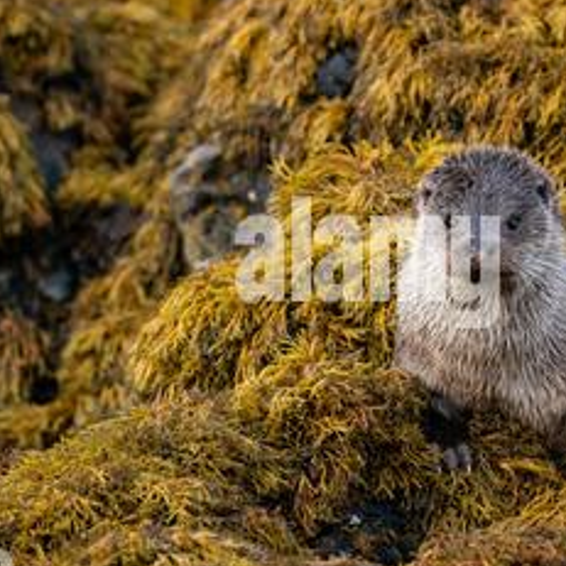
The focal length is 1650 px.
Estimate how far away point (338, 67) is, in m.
8.04
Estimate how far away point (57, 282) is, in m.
8.46
